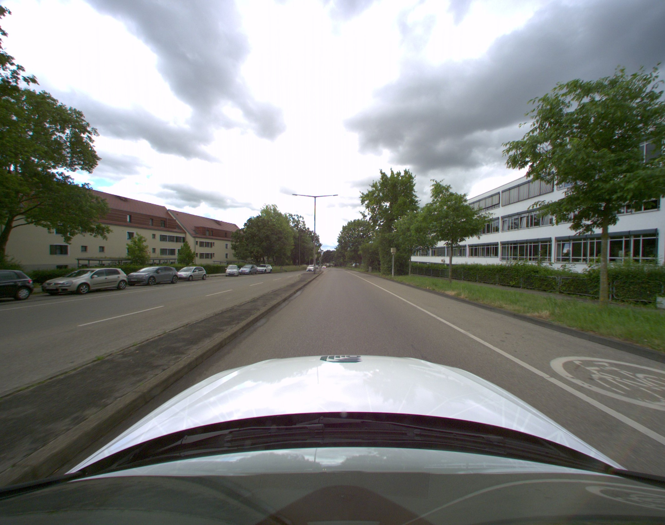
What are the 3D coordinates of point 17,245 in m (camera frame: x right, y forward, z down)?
(-39.15, 30.51, -1.83)

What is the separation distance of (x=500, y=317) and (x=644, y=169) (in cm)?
465

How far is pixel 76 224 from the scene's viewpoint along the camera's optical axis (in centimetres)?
2447

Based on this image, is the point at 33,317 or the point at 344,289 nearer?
the point at 33,317

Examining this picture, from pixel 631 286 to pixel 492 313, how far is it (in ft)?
25.5

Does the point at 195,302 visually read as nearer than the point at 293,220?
Yes

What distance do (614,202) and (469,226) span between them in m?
7.92

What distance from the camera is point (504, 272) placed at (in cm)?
1786

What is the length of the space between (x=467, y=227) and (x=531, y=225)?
3115 cm

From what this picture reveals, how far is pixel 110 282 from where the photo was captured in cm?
1598

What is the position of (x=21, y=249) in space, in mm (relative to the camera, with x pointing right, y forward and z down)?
(-39032, 30792, -1367)

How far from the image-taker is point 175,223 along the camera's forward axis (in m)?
57.3

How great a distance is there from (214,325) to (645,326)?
343 inches

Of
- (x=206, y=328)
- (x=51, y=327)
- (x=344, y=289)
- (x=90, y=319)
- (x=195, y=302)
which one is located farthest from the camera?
(x=344, y=289)

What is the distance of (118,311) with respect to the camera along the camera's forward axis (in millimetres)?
8674

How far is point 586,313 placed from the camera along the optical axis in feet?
19.0

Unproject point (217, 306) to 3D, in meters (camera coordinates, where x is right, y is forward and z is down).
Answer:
(-4.45, 9.24, 1.69)

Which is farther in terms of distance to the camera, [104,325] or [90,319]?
[90,319]

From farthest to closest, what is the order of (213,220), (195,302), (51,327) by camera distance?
(213,220) → (195,302) → (51,327)

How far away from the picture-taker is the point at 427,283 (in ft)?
49.8

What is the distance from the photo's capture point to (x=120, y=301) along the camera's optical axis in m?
11.2

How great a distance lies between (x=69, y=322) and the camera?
710 cm

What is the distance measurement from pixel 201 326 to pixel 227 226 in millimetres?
79903
